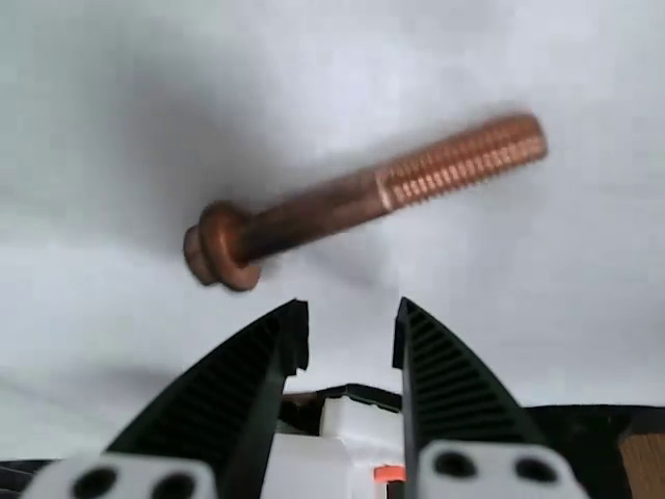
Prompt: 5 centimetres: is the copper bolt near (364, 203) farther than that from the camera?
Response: yes

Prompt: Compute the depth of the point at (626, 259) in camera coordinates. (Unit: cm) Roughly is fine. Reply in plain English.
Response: The distance between the lens and the point at (626, 259) is 13 centimetres.

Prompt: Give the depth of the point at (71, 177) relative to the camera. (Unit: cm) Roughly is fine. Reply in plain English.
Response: The distance from the camera to the point at (71, 177) is 12 centimetres.

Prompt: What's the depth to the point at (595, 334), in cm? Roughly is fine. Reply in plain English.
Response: The distance between the lens and the point at (595, 334) is 16 centimetres.

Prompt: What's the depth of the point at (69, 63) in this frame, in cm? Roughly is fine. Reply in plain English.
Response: In camera coordinates, the point at (69, 63) has a depth of 10 centimetres.

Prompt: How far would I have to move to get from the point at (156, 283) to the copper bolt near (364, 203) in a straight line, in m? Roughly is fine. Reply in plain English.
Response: The direct distance between the point at (156, 283) and the copper bolt near (364, 203) works out to 0.08 metres.

